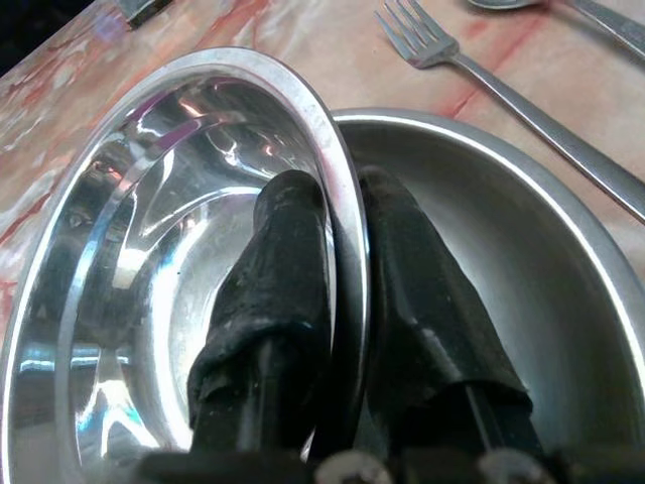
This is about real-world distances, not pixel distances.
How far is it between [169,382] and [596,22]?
8.43 inches

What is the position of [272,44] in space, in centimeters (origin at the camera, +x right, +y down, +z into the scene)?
(-3.4, -13.5, 28.5)

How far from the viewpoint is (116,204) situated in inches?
6.34

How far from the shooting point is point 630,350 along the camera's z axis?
7.6 centimetres

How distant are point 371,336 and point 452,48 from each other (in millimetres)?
171

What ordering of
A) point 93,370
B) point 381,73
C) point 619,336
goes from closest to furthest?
point 619,336 < point 93,370 < point 381,73

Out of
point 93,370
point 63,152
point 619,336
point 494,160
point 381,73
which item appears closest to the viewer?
point 619,336

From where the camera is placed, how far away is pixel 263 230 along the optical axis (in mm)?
68

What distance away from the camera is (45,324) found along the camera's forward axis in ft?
0.496

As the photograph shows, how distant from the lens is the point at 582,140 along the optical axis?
136 millimetres

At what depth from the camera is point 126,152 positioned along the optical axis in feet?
0.500

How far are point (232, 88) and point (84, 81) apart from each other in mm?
423

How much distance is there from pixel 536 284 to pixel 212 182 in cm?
11.4

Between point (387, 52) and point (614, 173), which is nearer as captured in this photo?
point (614, 173)

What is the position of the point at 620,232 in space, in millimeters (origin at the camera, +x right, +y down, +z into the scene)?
(86, -1, 114)

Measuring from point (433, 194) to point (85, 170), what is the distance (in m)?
0.127

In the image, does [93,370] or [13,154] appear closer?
[93,370]

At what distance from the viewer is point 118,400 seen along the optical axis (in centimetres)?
14.6

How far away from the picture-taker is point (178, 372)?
0.485 feet

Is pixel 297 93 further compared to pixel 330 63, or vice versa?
pixel 330 63

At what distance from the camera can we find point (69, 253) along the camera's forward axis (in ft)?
0.515

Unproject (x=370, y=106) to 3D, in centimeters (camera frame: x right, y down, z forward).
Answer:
(2.4, -6.3, 19.6)

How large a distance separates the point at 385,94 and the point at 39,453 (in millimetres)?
197
